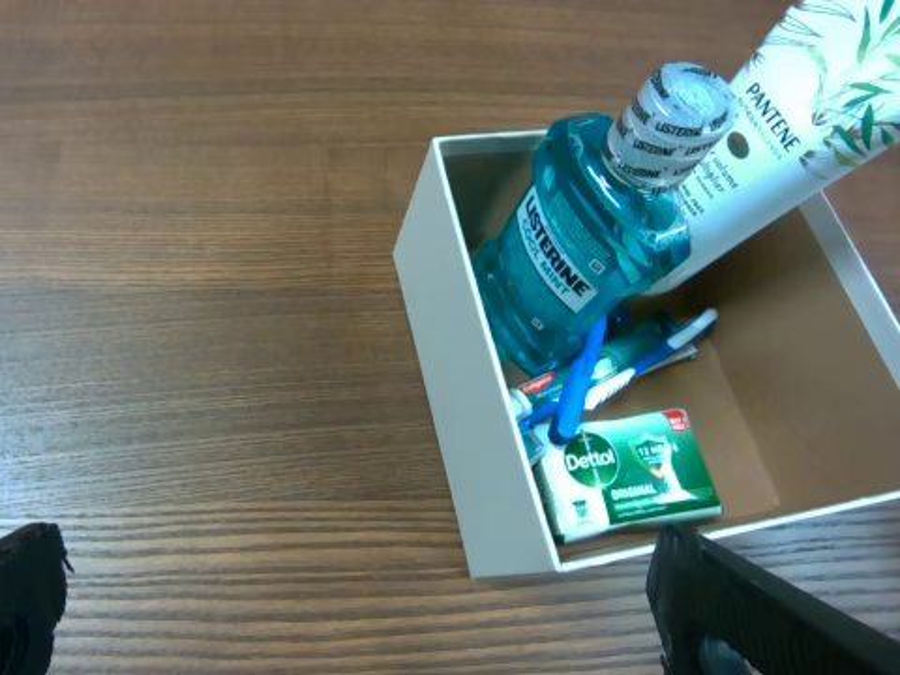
Q: Compute the x-y correction (end-effector frame, no approach) needed to point the gripper at the blue mouthwash bottle.
1: right 0.090 meters, up 0.002 meters
2: left 0.090 meters, up 0.002 meters
A: 1
Q: If the end effector travels 0.23 meters straight along where it's pointed, does it stop short of the blue mouthwash bottle?
1: Yes
2: No
A: 2
Q: Is the Dettol packet inside 0.6 meters of the manipulator's finger tips?
1: Yes
2: No
A: 1
